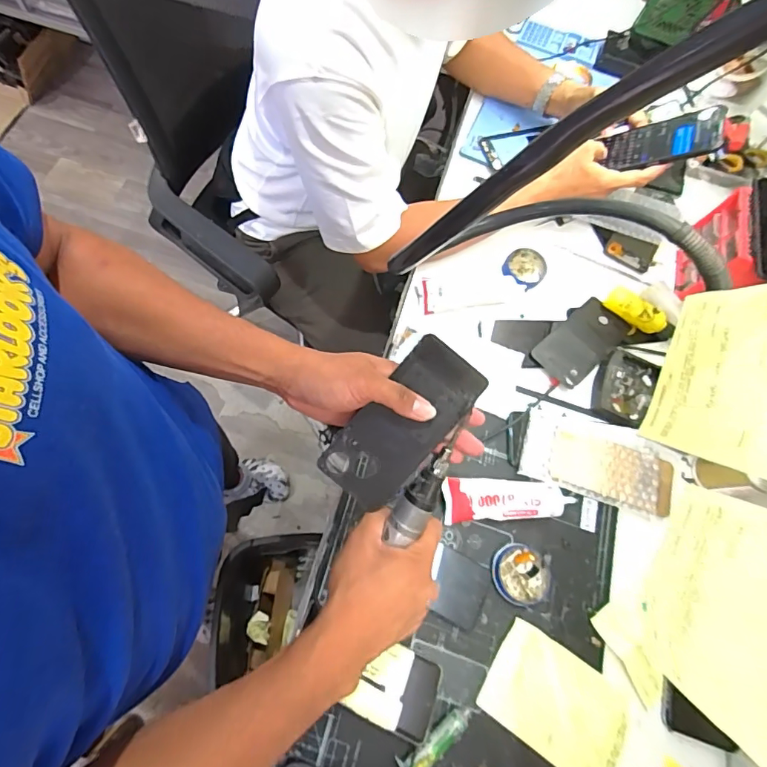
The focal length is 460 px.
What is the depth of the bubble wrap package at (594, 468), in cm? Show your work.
Edges: (513, 422), (674, 473)
Real size parallel to the image plane ≈ 21.8 cm
Size in the image = √((674 − 513)² + (473 − 422)²) = 169 px
Distance from the camera = focal length × real size / size in the image = 460 × 21.8 / 169 = 59.3 cm
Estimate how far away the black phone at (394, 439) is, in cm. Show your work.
Edges: (461, 356), (343, 490)
Real size parallel to the image plane ≈ 15.9 cm
Size in the image = √((461 − 343)² + (490 − 356)²) = 179 px
Distance from the camera = focal length × real size / size in the image = 460 × 15.9 / 179 = 40.9 cm
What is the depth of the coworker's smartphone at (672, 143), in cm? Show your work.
Edges: (602, 161), (723, 128)
Real size parallel to the image plane ≈ 17.3 cm
Size in the image = √((723 − 602)² + (161 − 128)²) = 125 px
Distance from the camera = focal length × real size / size in the image = 460 × 17.3 / 125 = 63.7 cm
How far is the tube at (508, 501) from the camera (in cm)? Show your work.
Edges: (444, 506), (574, 499)
Real size parallel to the image plane ≈ 16.2 cm
Size in the image = √((574 − 444)² + (506 − 499)²) = 130 px
Distance from the camera = focal length × real size / size in the image = 460 × 16.2 / 130 = 57.3 cm
